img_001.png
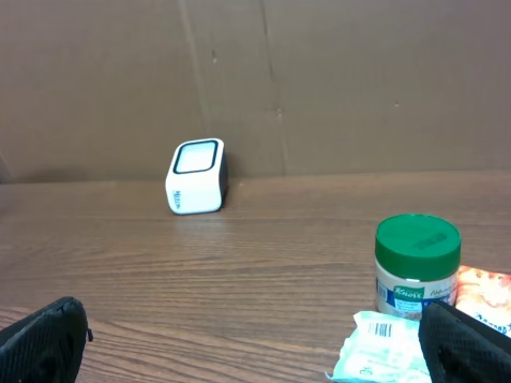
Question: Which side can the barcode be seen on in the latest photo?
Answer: right

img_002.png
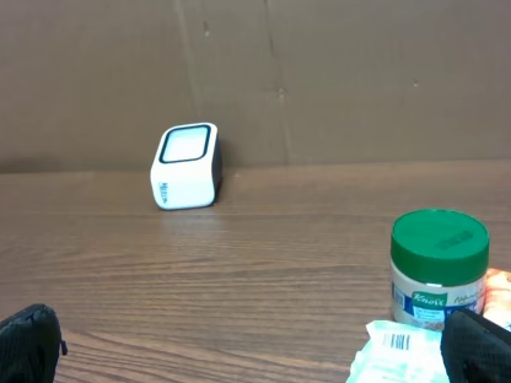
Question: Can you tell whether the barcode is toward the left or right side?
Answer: right

